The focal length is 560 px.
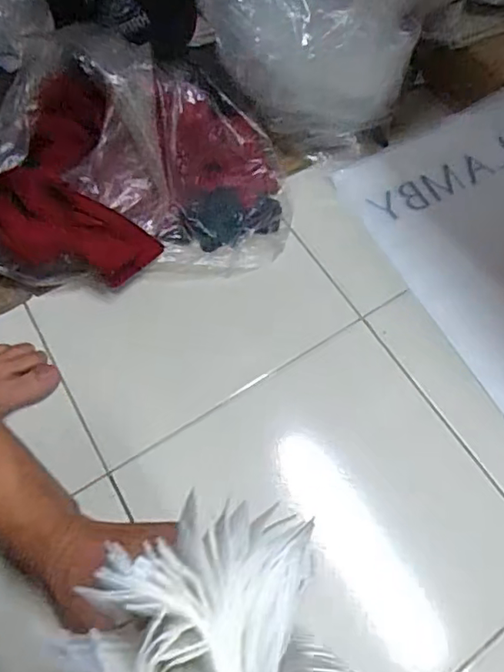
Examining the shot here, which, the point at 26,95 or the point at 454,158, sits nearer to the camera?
the point at 26,95

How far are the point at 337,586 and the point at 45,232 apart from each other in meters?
0.46

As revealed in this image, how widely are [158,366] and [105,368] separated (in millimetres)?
58

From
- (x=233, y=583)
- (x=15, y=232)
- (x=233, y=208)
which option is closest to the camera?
(x=233, y=583)

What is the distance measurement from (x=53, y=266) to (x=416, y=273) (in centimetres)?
41.0

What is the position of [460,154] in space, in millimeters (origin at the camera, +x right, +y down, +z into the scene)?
(275, -240, 699)

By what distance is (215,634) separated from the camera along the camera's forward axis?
0.762 ft

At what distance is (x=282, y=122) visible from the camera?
0.69m

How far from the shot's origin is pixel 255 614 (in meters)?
0.24

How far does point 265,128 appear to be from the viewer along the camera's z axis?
698 mm

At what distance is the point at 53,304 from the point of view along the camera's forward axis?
64.0cm

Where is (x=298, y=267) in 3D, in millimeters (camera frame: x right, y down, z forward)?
(54, -81, 644)

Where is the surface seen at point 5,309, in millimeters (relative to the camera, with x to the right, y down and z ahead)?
(-271, -33, 639)

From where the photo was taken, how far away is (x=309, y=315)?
634 mm

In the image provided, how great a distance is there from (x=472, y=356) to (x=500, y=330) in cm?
4.6

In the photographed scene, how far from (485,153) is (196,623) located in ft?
2.19

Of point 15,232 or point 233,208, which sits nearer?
point 15,232

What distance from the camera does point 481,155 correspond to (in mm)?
696

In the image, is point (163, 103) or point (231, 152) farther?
point (231, 152)

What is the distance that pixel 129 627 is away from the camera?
23.6cm

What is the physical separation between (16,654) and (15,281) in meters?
0.35

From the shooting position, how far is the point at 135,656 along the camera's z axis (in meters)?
0.23

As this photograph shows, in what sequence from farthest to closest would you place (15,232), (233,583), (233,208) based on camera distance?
(233,208) → (15,232) → (233,583)
